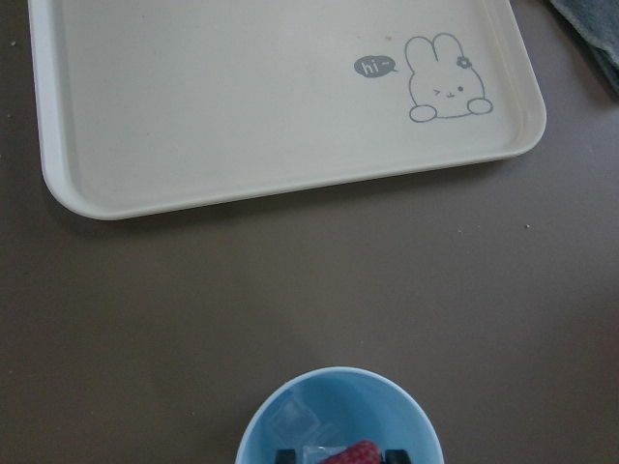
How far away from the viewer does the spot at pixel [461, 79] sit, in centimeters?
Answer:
30.4
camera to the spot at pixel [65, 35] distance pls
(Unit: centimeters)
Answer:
27.1
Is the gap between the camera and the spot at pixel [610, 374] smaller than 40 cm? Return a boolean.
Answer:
true
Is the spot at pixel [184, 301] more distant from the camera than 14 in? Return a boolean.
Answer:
false
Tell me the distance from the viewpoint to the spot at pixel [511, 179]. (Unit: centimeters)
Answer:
29.3
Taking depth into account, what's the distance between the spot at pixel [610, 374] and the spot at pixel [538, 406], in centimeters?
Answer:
5.3
